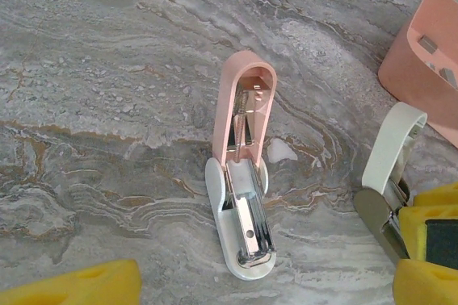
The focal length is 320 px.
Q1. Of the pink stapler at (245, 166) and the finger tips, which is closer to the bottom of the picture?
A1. The finger tips.

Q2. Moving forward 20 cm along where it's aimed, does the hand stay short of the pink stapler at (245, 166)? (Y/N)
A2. N.

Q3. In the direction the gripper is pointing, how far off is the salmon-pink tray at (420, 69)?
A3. 18.4 cm.

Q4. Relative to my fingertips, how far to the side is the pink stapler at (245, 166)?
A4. Left 1.2 cm.

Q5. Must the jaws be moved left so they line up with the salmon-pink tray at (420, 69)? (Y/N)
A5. N.

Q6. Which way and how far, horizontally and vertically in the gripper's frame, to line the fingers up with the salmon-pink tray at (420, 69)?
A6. Right 12.0 cm, up 2.9 cm.

